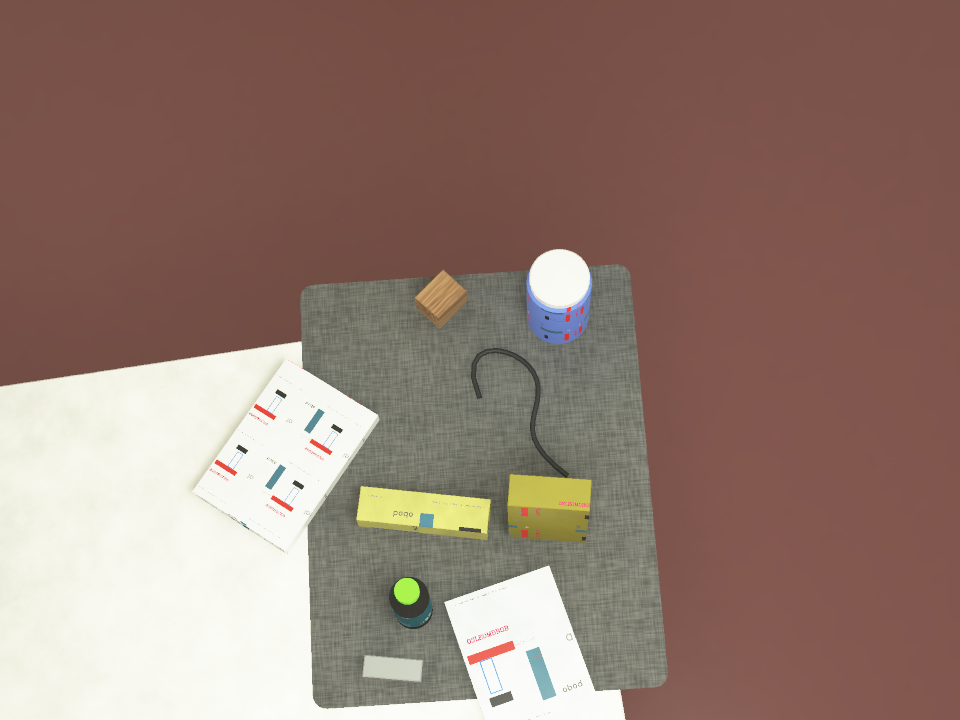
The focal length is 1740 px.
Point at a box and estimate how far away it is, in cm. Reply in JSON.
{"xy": [424, 512], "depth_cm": 221.1}
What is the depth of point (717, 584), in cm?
309.1
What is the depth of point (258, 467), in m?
2.253
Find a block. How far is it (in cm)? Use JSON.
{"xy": [441, 299], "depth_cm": 229.4}
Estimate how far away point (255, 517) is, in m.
2.232
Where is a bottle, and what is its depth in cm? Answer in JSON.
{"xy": [411, 602], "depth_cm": 208.5}
